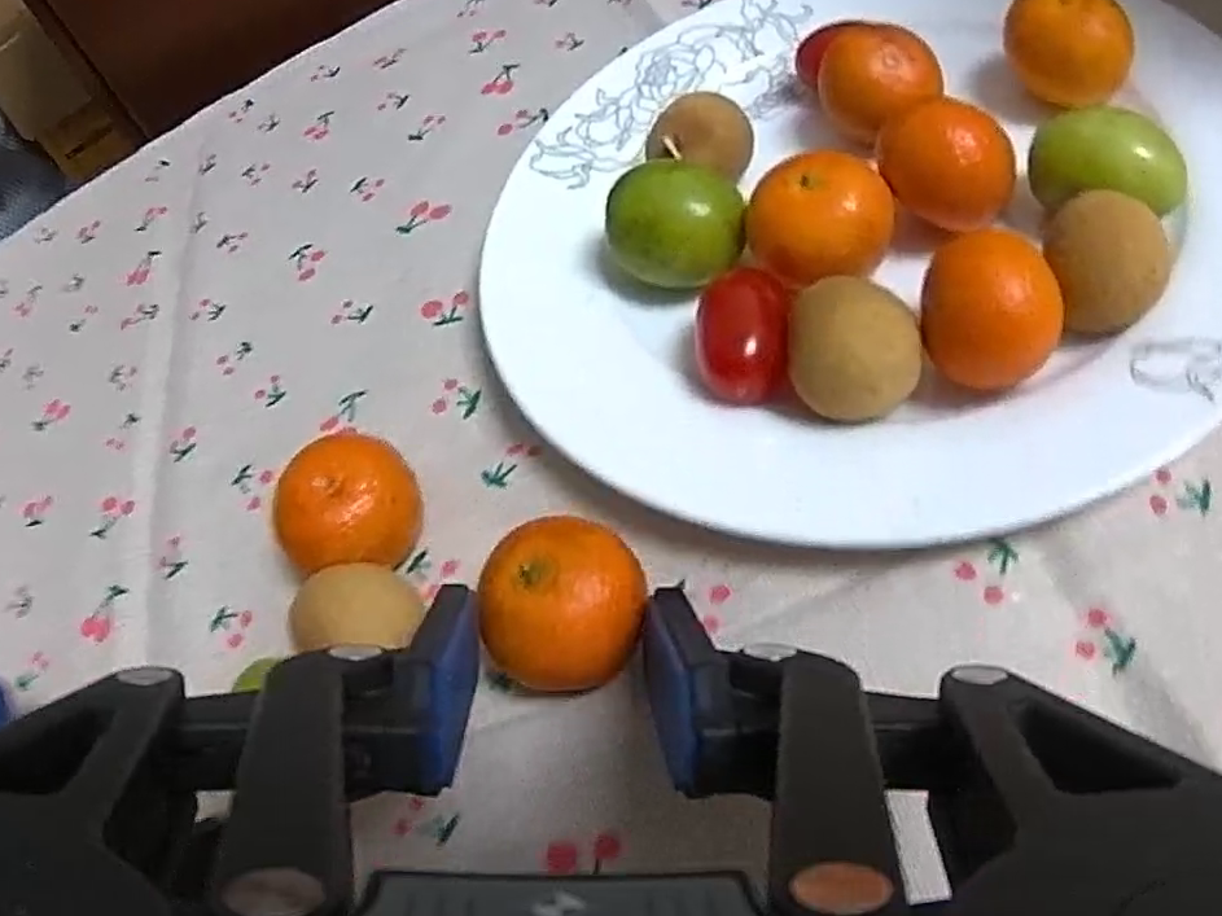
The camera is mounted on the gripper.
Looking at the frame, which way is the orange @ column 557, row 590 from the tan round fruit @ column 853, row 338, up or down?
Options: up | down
down
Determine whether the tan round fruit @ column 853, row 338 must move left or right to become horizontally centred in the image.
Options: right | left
left
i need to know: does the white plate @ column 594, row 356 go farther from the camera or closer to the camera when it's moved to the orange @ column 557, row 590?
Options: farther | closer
closer
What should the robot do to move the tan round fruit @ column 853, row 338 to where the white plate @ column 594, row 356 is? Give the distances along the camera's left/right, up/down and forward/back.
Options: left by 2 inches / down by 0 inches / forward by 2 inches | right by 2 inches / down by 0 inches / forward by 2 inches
left by 2 inches / down by 0 inches / forward by 2 inches
